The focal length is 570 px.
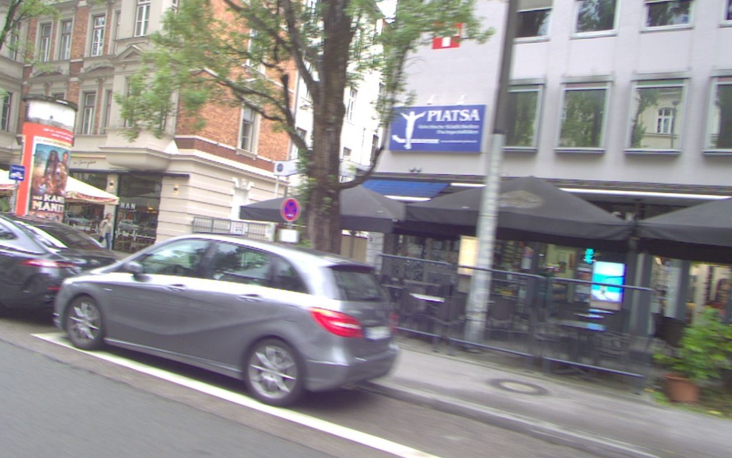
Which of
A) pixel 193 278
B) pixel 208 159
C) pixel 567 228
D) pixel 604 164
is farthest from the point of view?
pixel 208 159

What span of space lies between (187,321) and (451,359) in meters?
4.64

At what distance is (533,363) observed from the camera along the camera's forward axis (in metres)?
9.38

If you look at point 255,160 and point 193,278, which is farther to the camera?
point 255,160

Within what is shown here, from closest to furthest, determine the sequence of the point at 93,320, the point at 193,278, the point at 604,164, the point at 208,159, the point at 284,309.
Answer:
the point at 284,309
the point at 193,278
the point at 93,320
the point at 604,164
the point at 208,159

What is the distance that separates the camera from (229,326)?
5533mm

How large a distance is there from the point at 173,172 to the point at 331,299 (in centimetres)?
1969

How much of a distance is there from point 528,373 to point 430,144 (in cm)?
1042

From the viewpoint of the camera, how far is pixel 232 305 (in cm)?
555

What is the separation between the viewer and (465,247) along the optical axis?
17.1m

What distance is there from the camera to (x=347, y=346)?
17.3 feet

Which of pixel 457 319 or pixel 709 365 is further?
pixel 457 319

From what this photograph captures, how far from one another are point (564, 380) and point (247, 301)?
16.7 feet

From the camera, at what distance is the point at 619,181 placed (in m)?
15.6

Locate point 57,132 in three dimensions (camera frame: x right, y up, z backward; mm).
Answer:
(-9234, 2775, -16328)

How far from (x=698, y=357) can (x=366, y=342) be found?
16.3ft

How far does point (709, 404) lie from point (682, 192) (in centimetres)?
683

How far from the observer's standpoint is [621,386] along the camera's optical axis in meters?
8.50

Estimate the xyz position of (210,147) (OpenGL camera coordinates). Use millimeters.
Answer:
(-6577, 3324, -23508)

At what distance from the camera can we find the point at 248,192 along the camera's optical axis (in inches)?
1030

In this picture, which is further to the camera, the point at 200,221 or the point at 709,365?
the point at 200,221

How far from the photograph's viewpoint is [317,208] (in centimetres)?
1106

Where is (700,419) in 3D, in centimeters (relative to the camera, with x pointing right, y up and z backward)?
(398, -220, -710)
